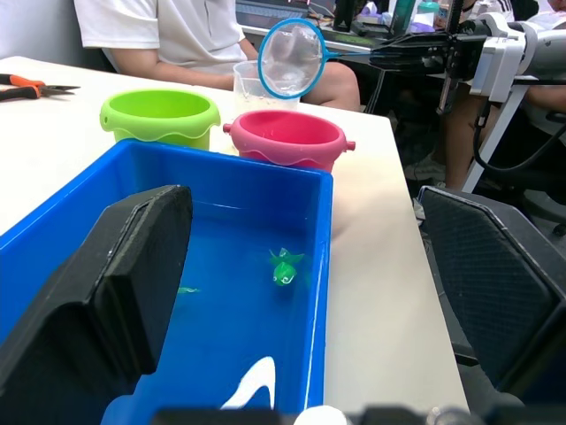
Any idea how far the spot at pixel <401, 336> is from the spot at pixel <459, 238>? In mm, please. A rough figure will do. Somewhere around 210 millimeters.
Length of the straight line joining the spot at pixel <189, 149> and the spot at pixel <151, 318>? In mm, please. A rough figure will do. 263 millimeters or so.
At what distance from the camera does the spot at pixel <459, 238> appear? In mm, please. A rough figure will do. Somewhere near 78 millimeters.
What's the 3D distance the spot at pixel <379, 240> to the spot at pixel <479, 299>? In mm, please. A rough figure will do. Around 297 millimeters, point to point.
Has the spot at pixel <151, 318> got more than 200 millimeters of space between it and the camera? nope
